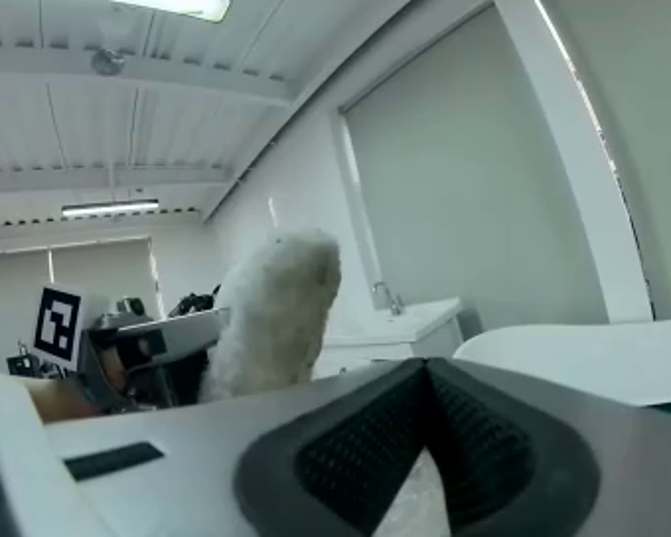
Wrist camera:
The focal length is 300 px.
<question>What's the camera's distance to the surface at column 545, row 6?</question>
<answer>0.91m</answer>
<question>Which one is farther, camera-wise: the surface at column 162, row 113 or the surface at column 164, row 143?</question>
<answer>the surface at column 164, row 143</answer>
<question>How much greater is the camera distance to the surface at column 342, row 184 than to the surface at column 587, row 342?</question>
<answer>1.19m</answer>
<question>Can you estimate how far the surface at column 342, row 184 is from the surface at column 587, row 342?</question>
<answer>1.85m</answer>
